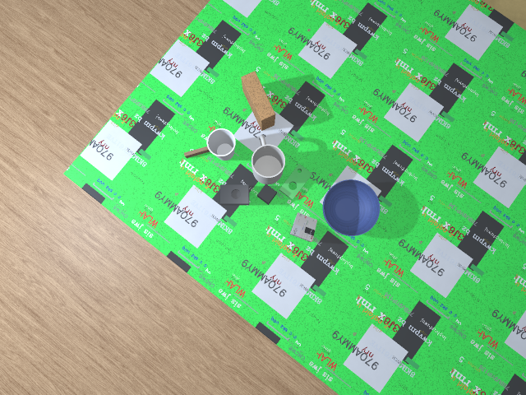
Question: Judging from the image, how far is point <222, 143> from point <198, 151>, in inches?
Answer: 2.6 inches

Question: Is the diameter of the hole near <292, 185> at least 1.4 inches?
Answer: No

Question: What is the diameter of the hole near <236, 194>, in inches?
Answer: 1.0 inches

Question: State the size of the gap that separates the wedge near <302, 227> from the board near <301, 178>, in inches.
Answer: 1.3 inches

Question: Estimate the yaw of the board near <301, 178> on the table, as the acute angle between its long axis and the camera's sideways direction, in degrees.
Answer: 52 degrees

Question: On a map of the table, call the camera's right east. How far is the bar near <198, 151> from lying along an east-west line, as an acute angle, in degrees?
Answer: 16 degrees

